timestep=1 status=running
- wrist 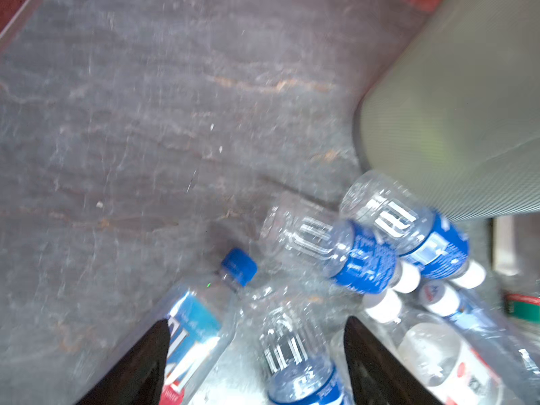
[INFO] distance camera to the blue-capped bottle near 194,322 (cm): 17.1
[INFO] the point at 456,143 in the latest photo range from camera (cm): 20.7
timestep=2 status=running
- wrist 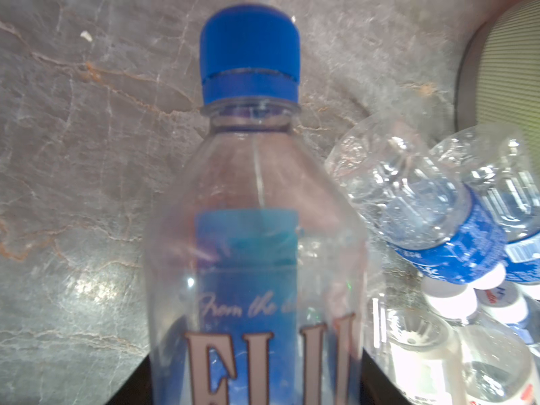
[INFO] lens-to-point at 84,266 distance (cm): 12.5
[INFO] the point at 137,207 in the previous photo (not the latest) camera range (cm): 22.8
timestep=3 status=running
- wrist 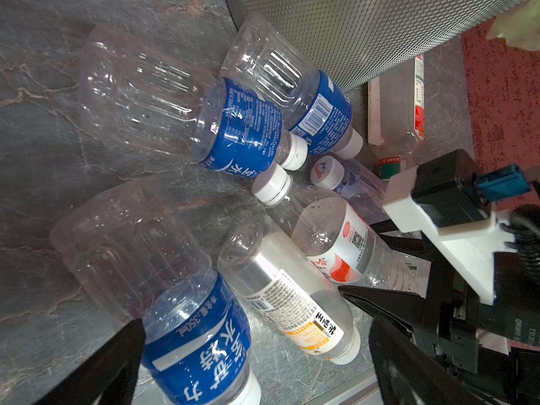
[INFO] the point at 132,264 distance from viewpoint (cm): 11.0
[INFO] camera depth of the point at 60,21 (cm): 14.8
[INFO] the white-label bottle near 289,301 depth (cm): 16.9
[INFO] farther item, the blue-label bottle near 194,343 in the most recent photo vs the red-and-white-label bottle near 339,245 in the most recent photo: red-and-white-label bottle
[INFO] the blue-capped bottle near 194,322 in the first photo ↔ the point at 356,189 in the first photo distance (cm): 21.1
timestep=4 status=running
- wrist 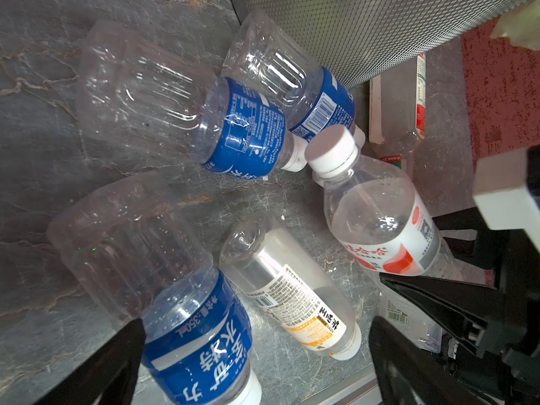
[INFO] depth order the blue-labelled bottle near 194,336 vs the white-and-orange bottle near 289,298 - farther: white-and-orange bottle
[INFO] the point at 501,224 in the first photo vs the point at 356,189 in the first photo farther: point at 501,224 in the first photo
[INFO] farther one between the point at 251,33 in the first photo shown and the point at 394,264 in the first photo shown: point at 251,33 in the first photo shown
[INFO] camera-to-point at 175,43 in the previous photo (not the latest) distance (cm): 19.3
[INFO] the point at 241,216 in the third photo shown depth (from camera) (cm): 21.4
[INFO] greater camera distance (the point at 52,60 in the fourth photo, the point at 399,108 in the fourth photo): point at 399,108 in the fourth photo
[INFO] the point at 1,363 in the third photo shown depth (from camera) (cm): 11.8
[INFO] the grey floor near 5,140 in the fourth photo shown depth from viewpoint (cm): 12.3
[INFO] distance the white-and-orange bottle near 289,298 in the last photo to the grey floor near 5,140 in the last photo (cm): 20.0
